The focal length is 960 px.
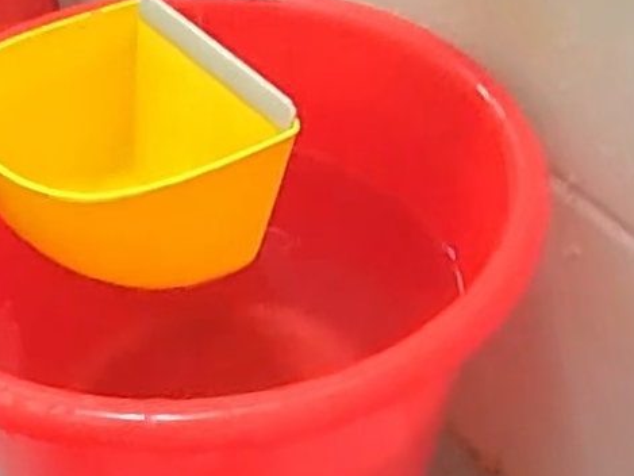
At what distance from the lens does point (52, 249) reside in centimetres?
55.3

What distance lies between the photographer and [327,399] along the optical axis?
15.64 inches

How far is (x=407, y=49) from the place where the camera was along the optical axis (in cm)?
61.5

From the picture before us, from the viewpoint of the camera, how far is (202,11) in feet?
2.10

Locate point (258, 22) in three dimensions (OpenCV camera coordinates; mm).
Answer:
(-39, -143, 643)

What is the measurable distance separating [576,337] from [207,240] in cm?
25.0

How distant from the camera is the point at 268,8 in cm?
63.9

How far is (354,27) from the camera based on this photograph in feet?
2.05

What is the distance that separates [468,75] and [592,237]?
121 mm

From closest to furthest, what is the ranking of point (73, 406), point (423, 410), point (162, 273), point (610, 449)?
point (73, 406) → point (423, 410) → point (162, 273) → point (610, 449)

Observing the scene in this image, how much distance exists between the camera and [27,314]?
2.215ft

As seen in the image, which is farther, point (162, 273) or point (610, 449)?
point (610, 449)

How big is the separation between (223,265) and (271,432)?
0.21 meters

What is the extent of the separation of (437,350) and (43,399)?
168 millimetres

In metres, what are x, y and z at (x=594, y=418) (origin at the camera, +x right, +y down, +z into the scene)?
(0.185, 0.122, 0.654)

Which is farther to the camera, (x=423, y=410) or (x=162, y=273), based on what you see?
(x=162, y=273)

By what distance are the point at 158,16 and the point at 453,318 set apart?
0.953 ft

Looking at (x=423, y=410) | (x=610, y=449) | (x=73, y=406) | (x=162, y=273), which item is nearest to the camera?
(x=73, y=406)

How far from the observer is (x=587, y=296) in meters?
0.61

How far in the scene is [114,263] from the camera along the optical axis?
0.57m

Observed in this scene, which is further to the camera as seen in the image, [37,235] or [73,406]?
[37,235]

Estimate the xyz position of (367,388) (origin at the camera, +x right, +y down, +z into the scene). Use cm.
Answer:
(2.1, 6.4, 40.5)

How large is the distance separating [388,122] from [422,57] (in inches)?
2.07
